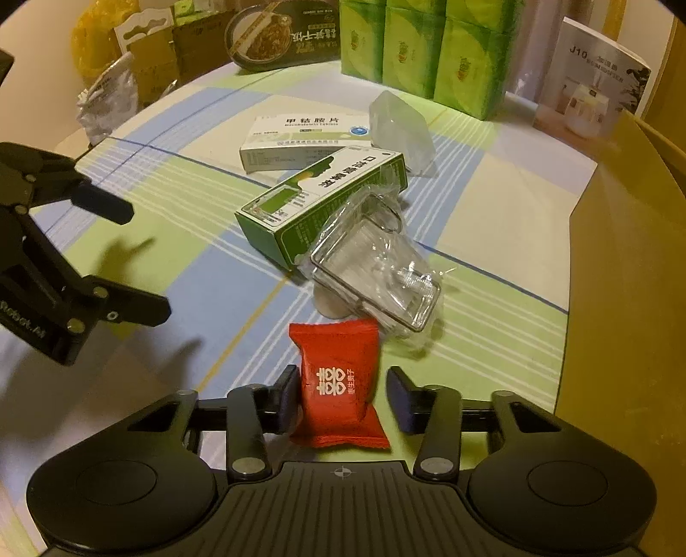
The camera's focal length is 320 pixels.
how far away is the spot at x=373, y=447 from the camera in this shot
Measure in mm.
142 millimetres

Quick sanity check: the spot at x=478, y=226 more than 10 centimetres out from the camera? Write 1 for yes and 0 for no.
1

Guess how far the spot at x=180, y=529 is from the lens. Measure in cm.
3.6 centimetres

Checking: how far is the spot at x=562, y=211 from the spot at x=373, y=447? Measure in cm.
27.7 centimetres

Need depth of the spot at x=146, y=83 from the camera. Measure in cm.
79.3 centimetres

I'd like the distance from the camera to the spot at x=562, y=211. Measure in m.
0.250 metres

